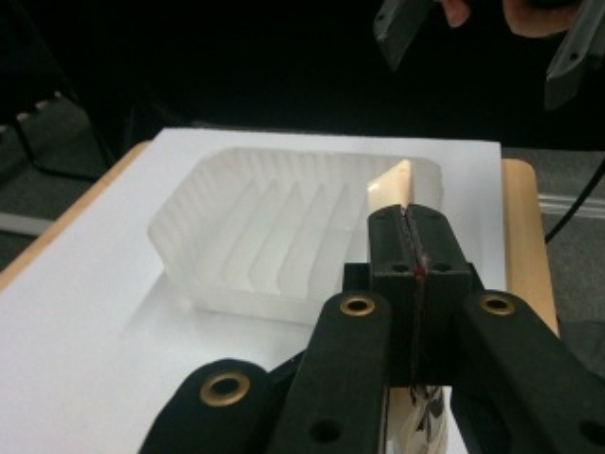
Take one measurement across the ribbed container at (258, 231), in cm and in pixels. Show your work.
Actual size ≈ 16.3 cm
Opposite edges: (258, 317), (281, 150)
Size in the image = √((281 - 258)² + (317 - 150)²) = 169 px
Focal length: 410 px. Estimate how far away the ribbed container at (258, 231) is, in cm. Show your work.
Depth = focal length · actual size / size in the image = 410 · 16.3 / 169 = 39.5 cm
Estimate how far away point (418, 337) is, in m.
0.081
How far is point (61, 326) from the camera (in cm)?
38.0
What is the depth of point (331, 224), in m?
0.430
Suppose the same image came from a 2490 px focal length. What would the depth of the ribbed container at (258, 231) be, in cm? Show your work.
Depth = focal length · actual size / size in the image = 2490 · 16.3 / 169 = 240.2 cm
